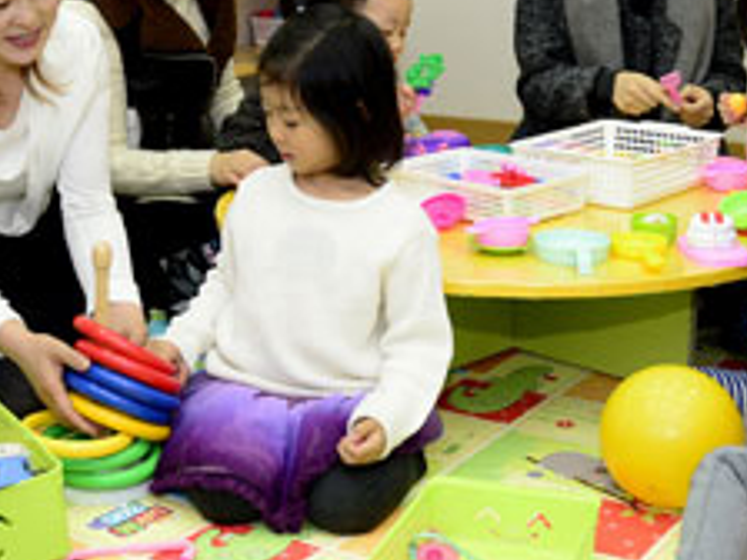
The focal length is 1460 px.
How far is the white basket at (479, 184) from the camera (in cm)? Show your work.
Edge pixels: (393, 178), (585, 182)
Physical size ≈ 34.3 cm
Size in the image = √((585 - 393)² + (182 - 178)²) = 192 px
Distance from the camera = focal length · physical size / size in the image = 1460 · 34.3 / 192 = 260.8 cm
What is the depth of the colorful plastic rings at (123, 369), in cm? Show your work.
Edge pixels: (76, 346), (182, 388)
Physical size ≈ 17.3 cm
Size in the image = √((182 - 76)² + (388 - 346)²) = 114 px
Distance from the camera = focal length · physical size / size in the image = 1460 · 17.3 / 114 = 221.6 cm
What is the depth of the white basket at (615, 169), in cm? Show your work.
Edge pixels: (511, 150), (719, 150)
Physical size ≈ 38.9 cm
Size in the image = 719 - 511 = 208 px
Distance from the camera = focal length · physical size / size in the image = 1460 · 38.9 / 208 = 273.0 cm
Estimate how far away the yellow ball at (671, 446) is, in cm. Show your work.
Edge pixels: (714, 378), (617, 486)
Physical size ≈ 21.7 cm
Size in the image = √((714 - 617)² + (486 - 378)²) = 145 px
Distance from the camera = focal length · physical size / size in the image = 1460 · 21.7 / 145 = 218.5 cm
